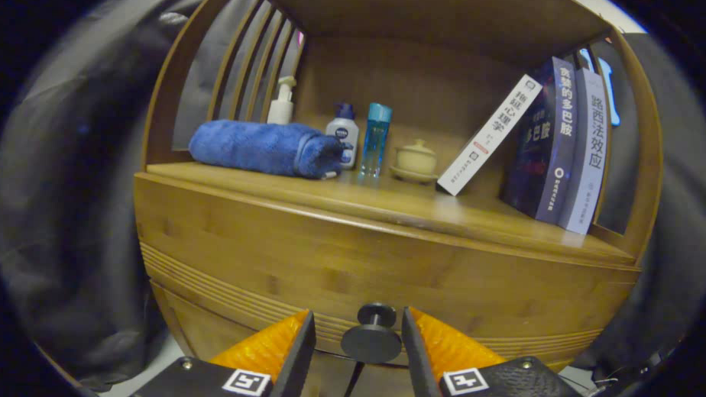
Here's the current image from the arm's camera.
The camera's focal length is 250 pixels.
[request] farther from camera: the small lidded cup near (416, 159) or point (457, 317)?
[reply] the small lidded cup near (416, 159)
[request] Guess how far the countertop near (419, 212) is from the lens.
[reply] 17.0 cm
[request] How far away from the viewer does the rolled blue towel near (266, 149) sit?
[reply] 23.1 cm
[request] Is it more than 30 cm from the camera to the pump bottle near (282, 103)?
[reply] yes
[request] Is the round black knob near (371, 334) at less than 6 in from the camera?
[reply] yes
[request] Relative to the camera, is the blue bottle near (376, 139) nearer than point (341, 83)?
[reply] yes
